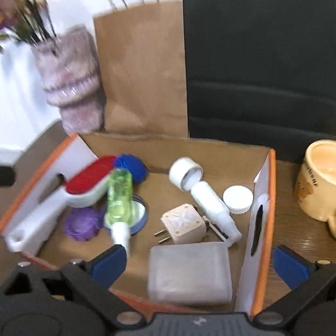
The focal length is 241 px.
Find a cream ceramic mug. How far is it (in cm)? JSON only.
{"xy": [334, 184], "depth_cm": 26.4}
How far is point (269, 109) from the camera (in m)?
0.35
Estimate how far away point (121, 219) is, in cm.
28.7
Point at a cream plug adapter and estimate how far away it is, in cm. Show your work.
Pixel: (182, 224)
Opposite edges: (169, 234), (201, 217)
Span in the image = √((201 − 169)² + (234 − 217)²) = 36 px
True span ≈ 4.4 cm
Distance = focal length × true span / span in the image = 241 × 4.4 / 36 = 29.5 cm
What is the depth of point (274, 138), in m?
0.39
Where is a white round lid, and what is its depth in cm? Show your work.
Pixel: (238, 199)
Opposite edges: (231, 186), (247, 211)
Span in the image = √((247 − 231)² + (211 − 186)²) = 30 px
True span ≈ 4.3 cm
Distance = focal length × true span / span in the image = 241 × 4.3 / 30 = 34.5 cm
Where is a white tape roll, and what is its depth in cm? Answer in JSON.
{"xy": [185, 173], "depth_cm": 33.3}
